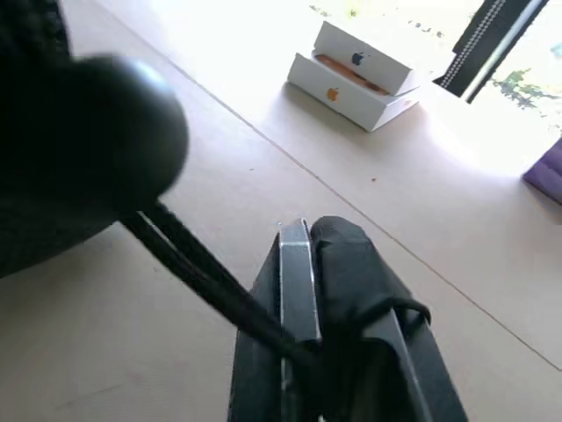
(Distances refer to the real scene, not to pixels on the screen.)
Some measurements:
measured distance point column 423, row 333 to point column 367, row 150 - 10 inches
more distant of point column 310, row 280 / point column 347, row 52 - point column 347, row 52
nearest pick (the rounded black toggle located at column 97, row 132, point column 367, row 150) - the rounded black toggle located at column 97, row 132
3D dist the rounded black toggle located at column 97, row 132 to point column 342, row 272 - 2 inches
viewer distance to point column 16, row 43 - 2 inches
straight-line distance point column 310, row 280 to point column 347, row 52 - 12 inches
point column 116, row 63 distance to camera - 2 inches
